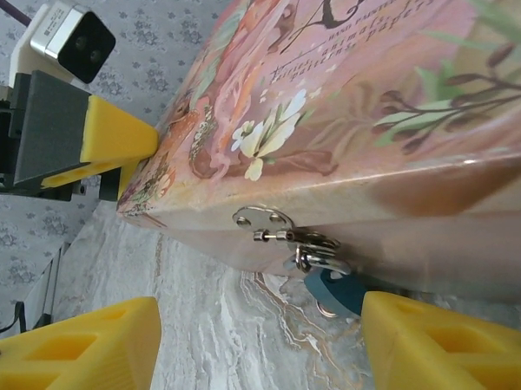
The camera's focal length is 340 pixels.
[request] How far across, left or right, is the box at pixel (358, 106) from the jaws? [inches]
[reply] right 0.9 inches
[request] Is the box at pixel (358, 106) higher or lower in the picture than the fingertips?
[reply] higher
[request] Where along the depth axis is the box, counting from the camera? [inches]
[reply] 3.1 inches
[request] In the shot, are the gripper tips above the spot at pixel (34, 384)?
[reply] yes
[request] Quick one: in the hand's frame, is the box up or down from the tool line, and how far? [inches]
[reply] up 2.1 inches
